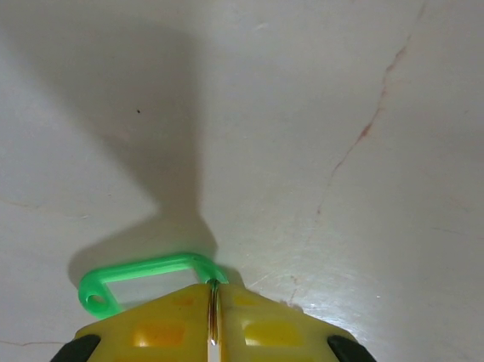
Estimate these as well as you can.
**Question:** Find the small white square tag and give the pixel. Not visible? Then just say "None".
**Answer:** None

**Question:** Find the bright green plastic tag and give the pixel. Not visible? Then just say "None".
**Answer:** (x=145, y=268)

